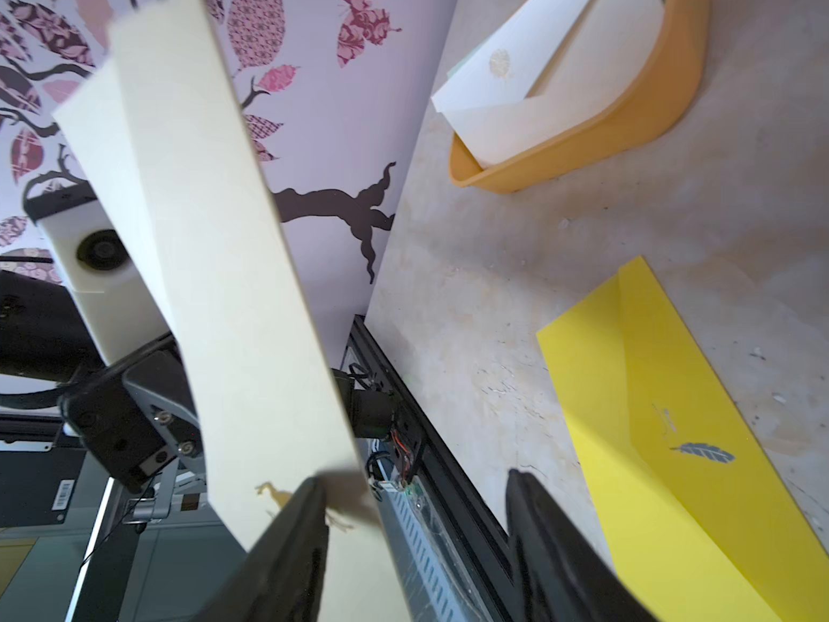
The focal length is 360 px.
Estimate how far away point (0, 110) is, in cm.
52.9
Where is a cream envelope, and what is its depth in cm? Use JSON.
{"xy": [563, 59], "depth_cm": 28.1}
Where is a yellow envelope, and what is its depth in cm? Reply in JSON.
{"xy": [716, 547], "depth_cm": 19.5}
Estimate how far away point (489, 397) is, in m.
0.378
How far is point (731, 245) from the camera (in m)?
0.217
